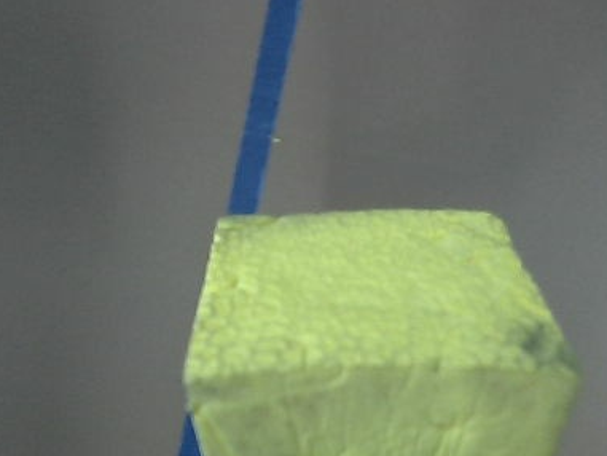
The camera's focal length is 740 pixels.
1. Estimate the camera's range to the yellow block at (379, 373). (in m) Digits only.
0.116
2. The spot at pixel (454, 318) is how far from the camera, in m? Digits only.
0.124
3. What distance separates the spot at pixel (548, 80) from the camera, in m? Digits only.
0.249
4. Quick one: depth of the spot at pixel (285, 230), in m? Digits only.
0.149
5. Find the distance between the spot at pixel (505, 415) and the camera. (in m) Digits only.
0.118
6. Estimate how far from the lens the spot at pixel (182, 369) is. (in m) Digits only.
0.265
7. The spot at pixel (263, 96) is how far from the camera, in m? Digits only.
0.236
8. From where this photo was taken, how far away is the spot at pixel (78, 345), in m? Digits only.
0.257
